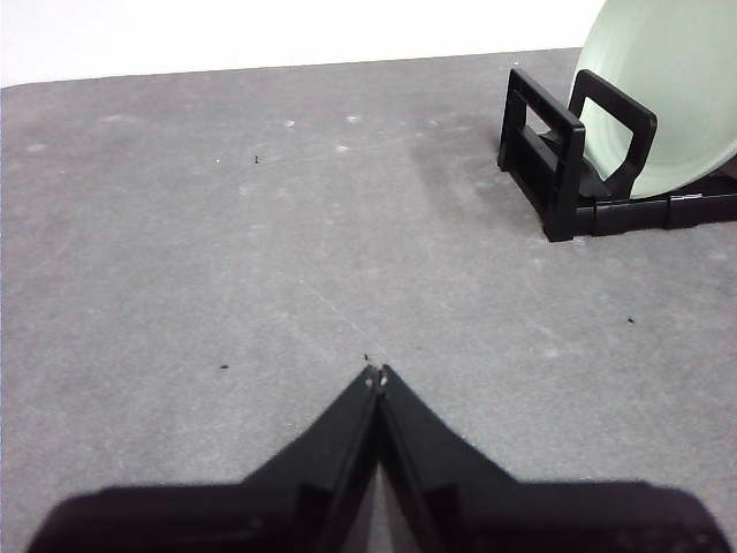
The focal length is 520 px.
**Of pixel (236, 362) and pixel (291, 243), which lies nearer to the camera?**
pixel (236, 362)

**camera to pixel (405, 199) distance pls**
about 15.4in

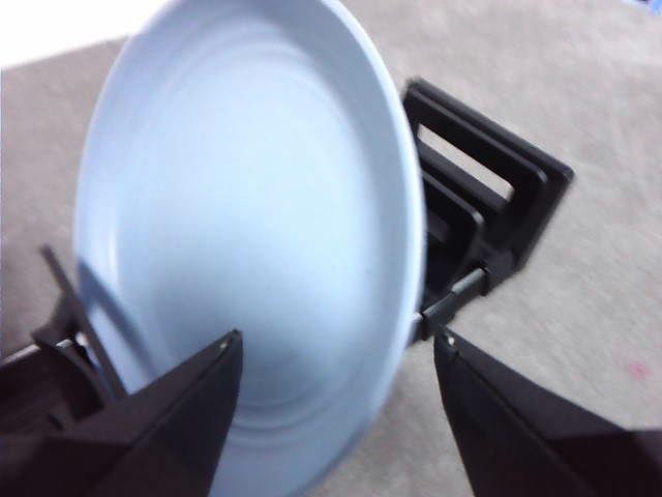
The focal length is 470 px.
**Of pixel (469, 233) and pixel (467, 97), which lies nearer to the camera?**
pixel (469, 233)

**camera to pixel (185, 52) distance pls**
about 7.4in

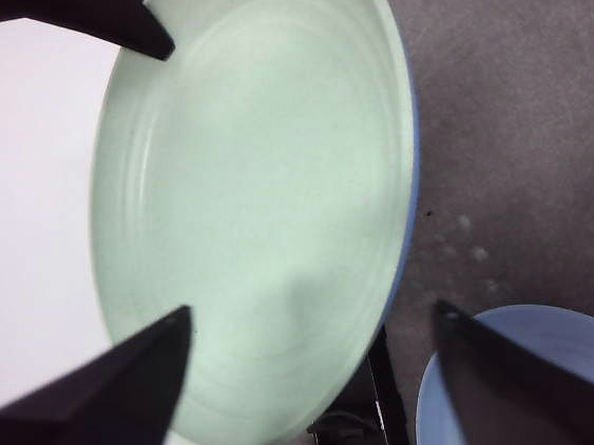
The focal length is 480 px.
**Of pixel (21, 13) and pixel (573, 12), which lies nearer to the camera?**
pixel (21, 13)

**camera to pixel (55, 298) distance pls**
about 27.1in

